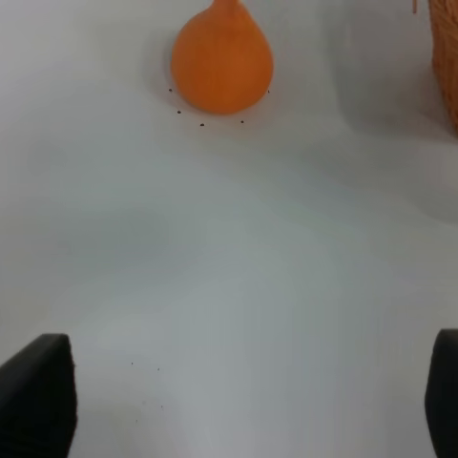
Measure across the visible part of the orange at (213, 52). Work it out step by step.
Physical size ~ 8.1 cm
Edges: (190, 19), (250, 106)
Apparent size = sqrt((250 - 190)**2 + (106 - 19)**2) = 106 px
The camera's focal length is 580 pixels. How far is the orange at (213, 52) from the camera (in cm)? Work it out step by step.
Depth = focal length * physical size / apparent size = 580 * 8.1 / 106 = 44.3 cm
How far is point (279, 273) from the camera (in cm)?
40.8
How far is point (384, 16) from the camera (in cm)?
55.6
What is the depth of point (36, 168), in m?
0.443
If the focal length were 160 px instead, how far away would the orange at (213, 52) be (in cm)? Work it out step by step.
Depth = focal length * physical size / apparent size = 160 * 8.1 / 106 = 12.2 cm
